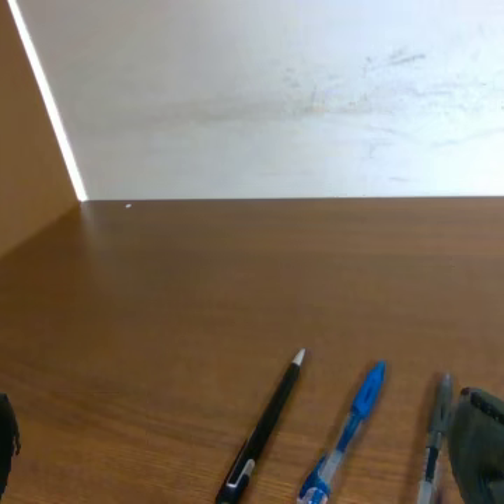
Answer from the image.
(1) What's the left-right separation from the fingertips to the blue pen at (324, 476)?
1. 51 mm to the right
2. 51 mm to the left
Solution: 1
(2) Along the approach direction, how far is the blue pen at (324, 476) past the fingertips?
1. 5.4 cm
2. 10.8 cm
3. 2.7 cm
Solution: 2
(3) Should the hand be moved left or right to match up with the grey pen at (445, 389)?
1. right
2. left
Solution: 1
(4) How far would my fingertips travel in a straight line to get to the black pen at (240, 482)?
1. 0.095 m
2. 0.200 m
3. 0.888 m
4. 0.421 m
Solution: 2
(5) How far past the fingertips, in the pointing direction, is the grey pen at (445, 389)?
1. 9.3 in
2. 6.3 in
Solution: 2
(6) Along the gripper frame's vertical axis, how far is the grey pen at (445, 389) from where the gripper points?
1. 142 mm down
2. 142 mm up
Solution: 1
